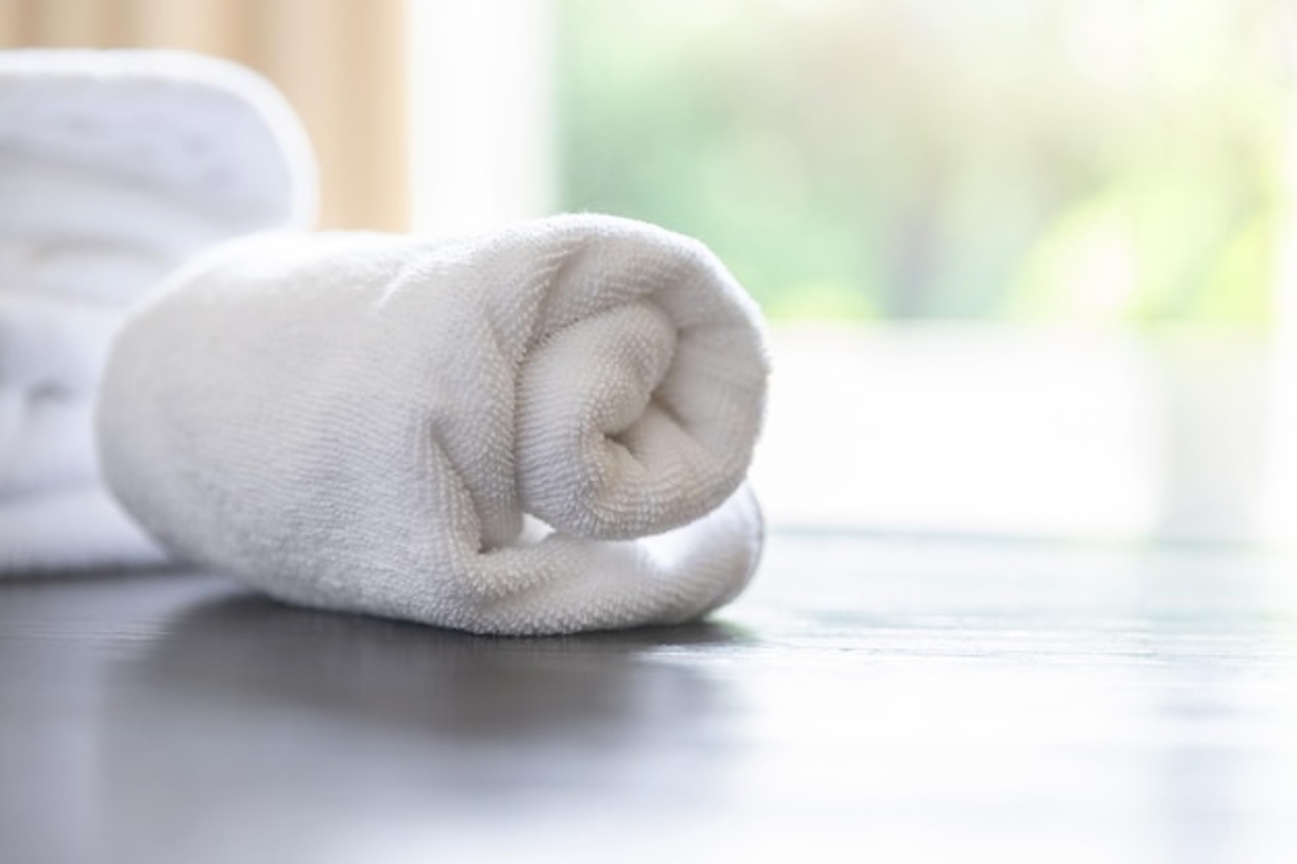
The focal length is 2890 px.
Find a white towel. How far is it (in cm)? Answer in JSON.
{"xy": [448, 421], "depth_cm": 63.9}
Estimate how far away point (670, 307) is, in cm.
66.9
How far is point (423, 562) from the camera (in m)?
0.65
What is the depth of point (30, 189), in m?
0.81
